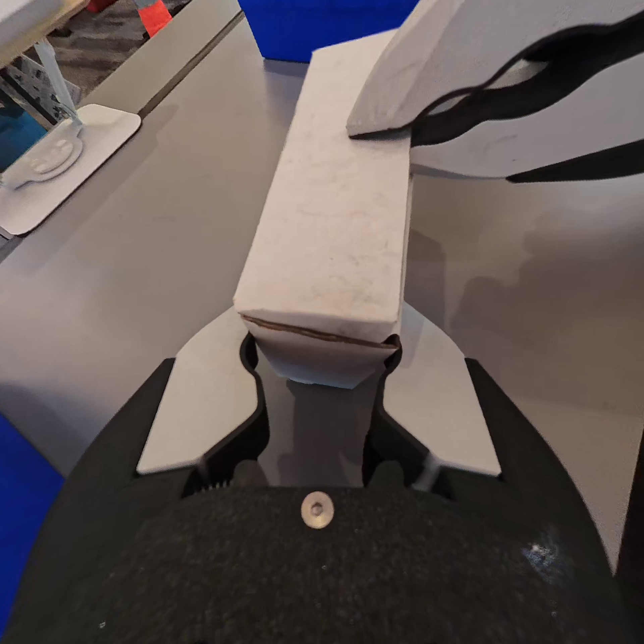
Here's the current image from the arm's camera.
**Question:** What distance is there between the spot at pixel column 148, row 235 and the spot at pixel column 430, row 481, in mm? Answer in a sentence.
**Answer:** From the spot at pixel column 148, row 235 to the spot at pixel column 430, row 481 it is 329 millimeters.

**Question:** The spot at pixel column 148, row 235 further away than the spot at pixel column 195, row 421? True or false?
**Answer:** true

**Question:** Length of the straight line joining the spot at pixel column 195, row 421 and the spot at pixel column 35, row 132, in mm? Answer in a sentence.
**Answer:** In the real scene, the spot at pixel column 195, row 421 and the spot at pixel column 35, row 132 are separated by 2401 millimeters, point to point.

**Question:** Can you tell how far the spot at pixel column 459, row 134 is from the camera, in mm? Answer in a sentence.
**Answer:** The spot at pixel column 459, row 134 has a depth from the camera of 90 millimeters.

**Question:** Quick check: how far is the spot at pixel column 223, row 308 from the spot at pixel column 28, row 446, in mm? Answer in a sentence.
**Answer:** distance from the spot at pixel column 223, row 308 to the spot at pixel column 28, row 446 is roughly 179 millimeters

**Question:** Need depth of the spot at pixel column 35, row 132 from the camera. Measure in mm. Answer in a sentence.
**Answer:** The scene depth at the spot at pixel column 35, row 132 is 1517 millimeters.

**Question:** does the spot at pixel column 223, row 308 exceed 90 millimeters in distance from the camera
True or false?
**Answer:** true

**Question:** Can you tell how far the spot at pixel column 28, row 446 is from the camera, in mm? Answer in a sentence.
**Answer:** The spot at pixel column 28, row 446 appears at a camera distance of 207 millimeters.

